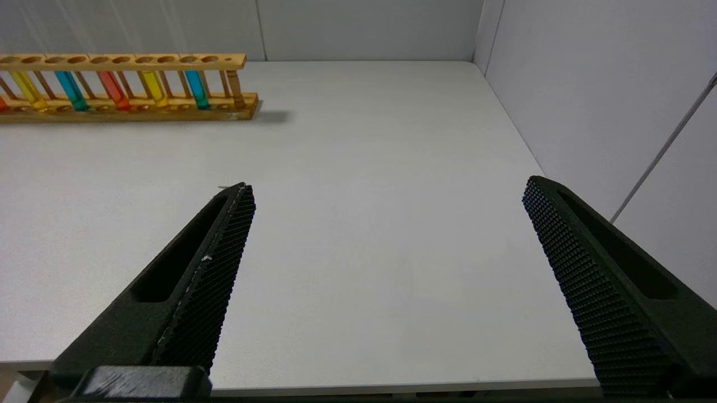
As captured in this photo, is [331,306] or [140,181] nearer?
[331,306]

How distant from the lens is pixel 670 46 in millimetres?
315

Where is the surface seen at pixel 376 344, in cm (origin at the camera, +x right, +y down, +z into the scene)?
(1.2, 10.8, 28.4)

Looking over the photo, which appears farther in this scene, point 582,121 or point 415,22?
point 415,22

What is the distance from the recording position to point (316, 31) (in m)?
0.727

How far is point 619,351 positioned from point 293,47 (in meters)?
0.781

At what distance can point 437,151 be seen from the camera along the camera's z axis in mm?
527

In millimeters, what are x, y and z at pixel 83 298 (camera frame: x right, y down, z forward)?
(-213, 71, 277)

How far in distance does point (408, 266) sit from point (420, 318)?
0.060m

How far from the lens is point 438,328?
0.302 meters

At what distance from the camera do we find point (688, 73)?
297 mm

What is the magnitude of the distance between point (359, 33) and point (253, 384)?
0.683 meters

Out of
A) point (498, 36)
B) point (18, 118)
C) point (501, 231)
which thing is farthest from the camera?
point (498, 36)

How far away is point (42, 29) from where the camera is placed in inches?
26.92

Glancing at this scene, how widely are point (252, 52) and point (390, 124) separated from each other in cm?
36.5

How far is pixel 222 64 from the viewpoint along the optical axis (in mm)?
517

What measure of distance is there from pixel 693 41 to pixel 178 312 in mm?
409

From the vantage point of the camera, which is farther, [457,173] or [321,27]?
[321,27]

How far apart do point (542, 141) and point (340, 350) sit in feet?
1.341

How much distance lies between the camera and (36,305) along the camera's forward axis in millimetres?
265

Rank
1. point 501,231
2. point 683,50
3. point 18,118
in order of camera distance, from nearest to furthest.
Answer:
point 683,50 → point 501,231 → point 18,118

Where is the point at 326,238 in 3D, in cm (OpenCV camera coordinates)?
(-3.6, 3.3, 37.8)

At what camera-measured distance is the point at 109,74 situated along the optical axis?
1.740 feet
